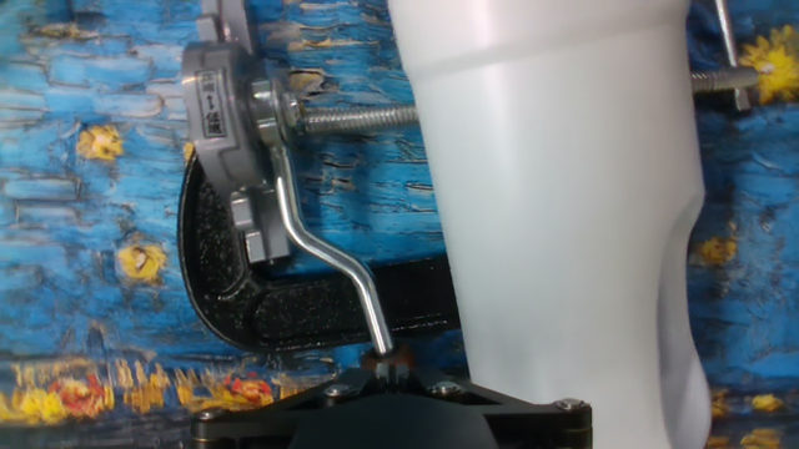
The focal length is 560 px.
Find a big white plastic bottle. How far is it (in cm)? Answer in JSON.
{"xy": [551, 81], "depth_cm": 22.0}
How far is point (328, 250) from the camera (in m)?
0.293
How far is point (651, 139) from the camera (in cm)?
23.4
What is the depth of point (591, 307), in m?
0.241
